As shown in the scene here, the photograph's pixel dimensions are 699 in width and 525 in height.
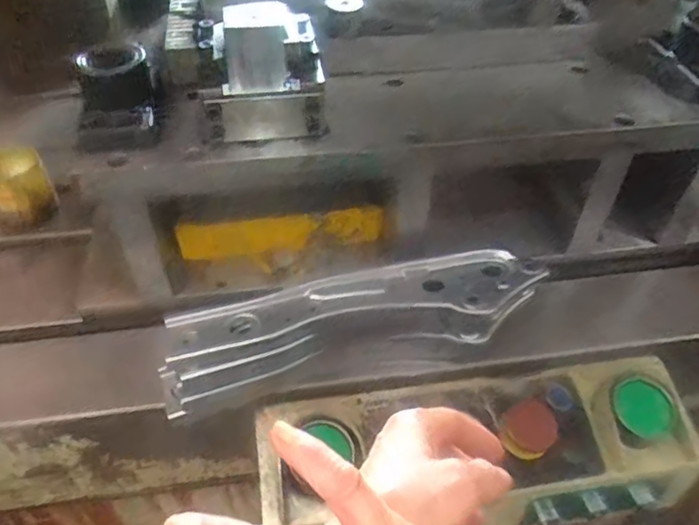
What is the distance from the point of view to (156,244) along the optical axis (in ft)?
2.269

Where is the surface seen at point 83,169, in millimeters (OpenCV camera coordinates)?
(-274, -96, 611)

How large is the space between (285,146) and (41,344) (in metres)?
0.399

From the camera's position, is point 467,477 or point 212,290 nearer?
point 467,477

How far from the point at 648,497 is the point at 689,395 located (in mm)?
282

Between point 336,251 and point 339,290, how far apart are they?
0.109m

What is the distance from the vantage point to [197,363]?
0.633 metres

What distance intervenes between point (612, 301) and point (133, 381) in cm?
64.2

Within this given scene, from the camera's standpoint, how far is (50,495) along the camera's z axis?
76.8cm

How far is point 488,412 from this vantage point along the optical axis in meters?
0.684

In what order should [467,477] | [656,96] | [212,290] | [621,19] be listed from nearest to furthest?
[467,477] → [656,96] → [212,290] → [621,19]

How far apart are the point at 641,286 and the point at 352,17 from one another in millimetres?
537

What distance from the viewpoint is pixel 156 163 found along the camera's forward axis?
0.625 metres

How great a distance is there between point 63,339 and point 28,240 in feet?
0.707

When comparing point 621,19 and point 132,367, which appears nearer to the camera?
point 132,367

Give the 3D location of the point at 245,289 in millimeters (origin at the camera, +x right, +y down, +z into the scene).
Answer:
(-136, 35, 773)

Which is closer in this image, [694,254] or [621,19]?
[694,254]

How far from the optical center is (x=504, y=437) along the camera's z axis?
25.91 inches

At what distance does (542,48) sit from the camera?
863mm

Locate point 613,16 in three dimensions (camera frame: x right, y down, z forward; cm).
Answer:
(51.7, -48.2, 116.4)

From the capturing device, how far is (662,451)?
669 millimetres

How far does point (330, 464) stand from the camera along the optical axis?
241 millimetres

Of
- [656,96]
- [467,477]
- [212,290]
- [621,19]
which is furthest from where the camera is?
[621,19]
